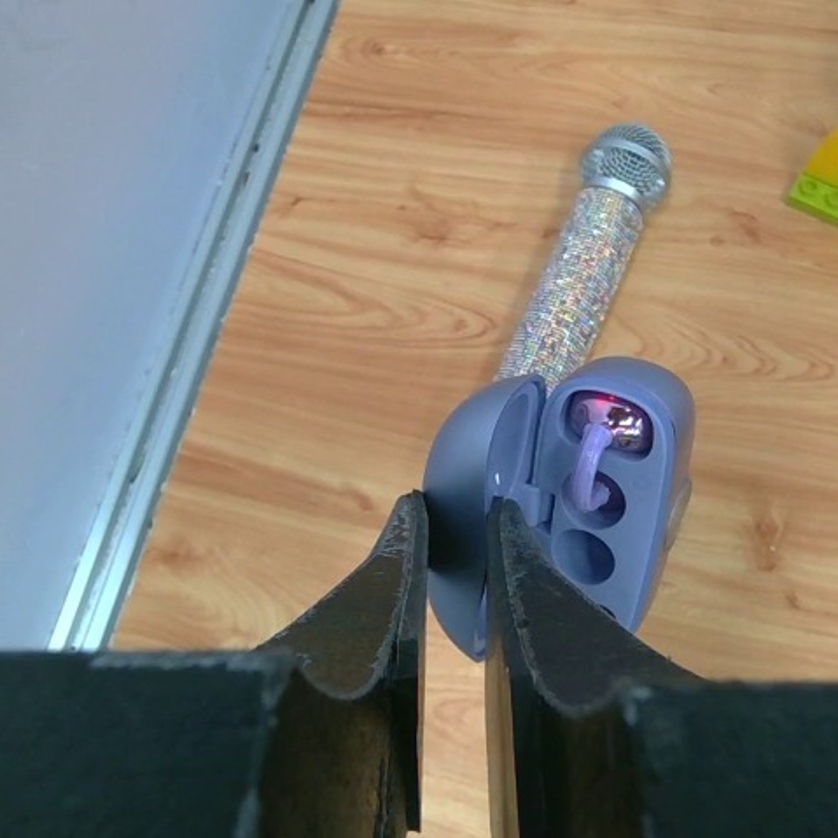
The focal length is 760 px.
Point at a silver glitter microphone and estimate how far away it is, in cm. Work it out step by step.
Position in the image: (627, 158)
Edges: (555, 246), (623, 273)
Apparent span = sqrt((623 - 555)**2 + (273 - 246)**2) = 73 px
Physical span ~ 4.0 cm
Depth = focal length * physical span / apparent span = 760 * 4.0 / 73 = 41.6 cm
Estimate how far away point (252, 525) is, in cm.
41.4
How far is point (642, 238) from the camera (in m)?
0.441
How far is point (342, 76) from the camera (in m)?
0.498
